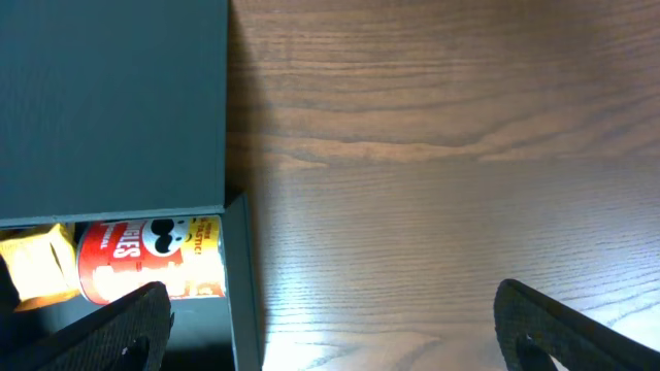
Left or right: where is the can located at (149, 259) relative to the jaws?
left
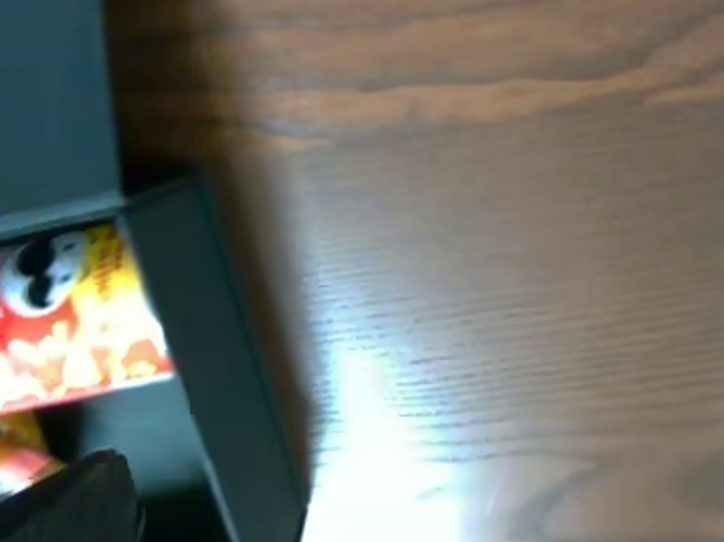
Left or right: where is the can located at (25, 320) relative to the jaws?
left
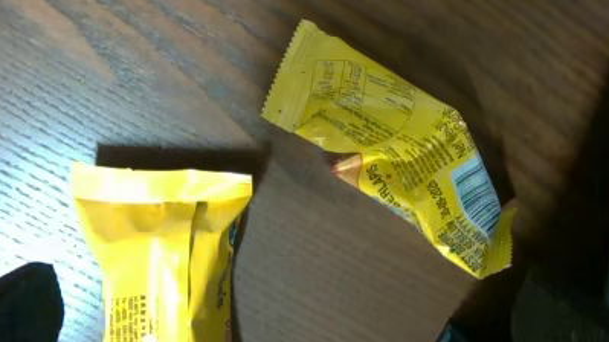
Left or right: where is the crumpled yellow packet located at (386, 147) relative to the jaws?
right
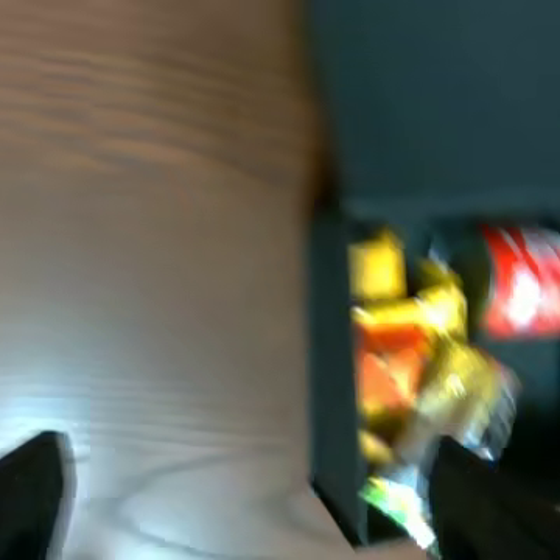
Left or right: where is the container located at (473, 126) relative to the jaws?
right
